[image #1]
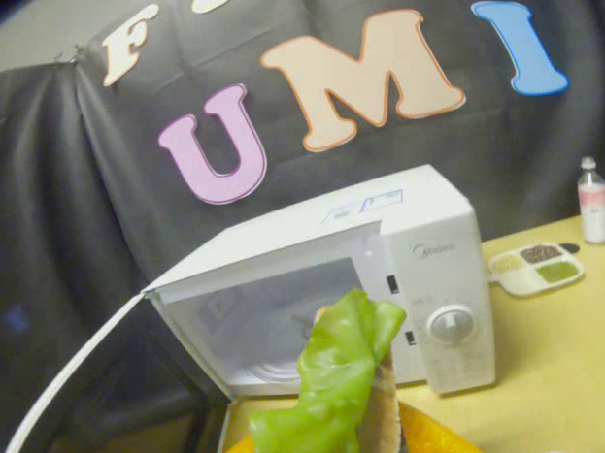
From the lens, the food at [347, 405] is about 2.9 inches away.
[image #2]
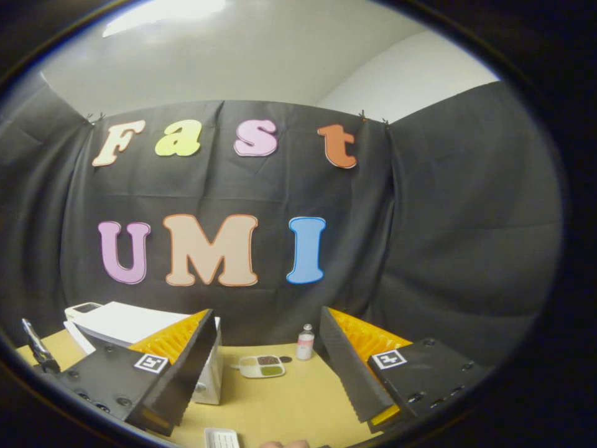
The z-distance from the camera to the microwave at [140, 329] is 13.4 inches.
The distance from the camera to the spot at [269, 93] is 73.3 inches.
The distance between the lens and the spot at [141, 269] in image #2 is 23.8 inches.
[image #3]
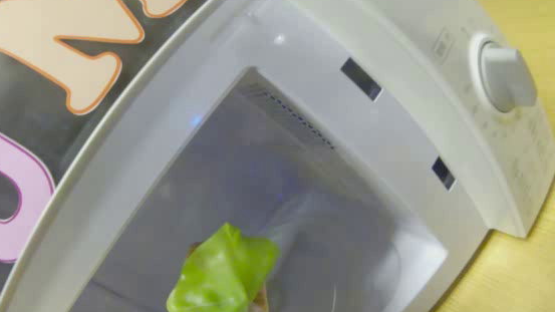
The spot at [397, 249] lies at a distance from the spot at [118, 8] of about 21.8 inches.
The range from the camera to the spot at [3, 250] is 15.5 inches.
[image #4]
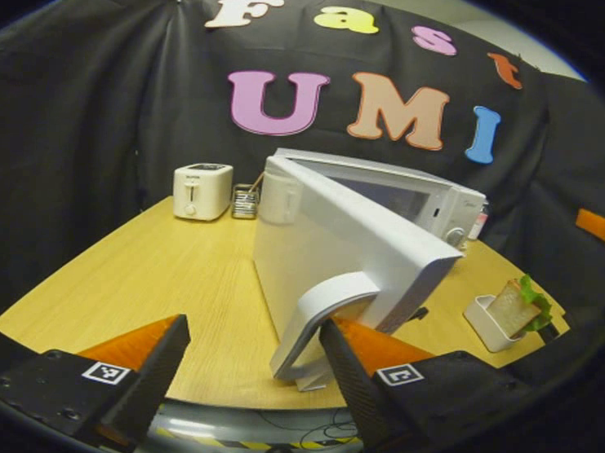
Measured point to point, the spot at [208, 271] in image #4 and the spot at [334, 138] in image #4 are 24.1 inches apart.
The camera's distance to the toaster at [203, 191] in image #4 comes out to 22.3 inches.
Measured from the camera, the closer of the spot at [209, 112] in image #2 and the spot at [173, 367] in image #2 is the spot at [173, 367] in image #2.
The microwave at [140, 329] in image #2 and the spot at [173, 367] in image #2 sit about 20.9 inches from each other.
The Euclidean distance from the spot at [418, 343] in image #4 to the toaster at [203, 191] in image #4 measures 21.7 inches.
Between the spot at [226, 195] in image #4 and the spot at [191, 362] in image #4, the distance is 21.0 inches.
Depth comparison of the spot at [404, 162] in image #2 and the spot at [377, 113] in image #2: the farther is the spot at [377, 113] in image #2.
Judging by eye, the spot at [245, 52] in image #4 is 24.7 inches from the camera.
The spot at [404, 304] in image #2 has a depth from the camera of 29.8 inches.
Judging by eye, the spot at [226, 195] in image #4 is 26.5 inches from the camera.
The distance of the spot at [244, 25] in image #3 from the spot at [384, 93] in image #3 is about 3.0 inches.
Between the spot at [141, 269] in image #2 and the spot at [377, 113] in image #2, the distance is 69.4 inches.
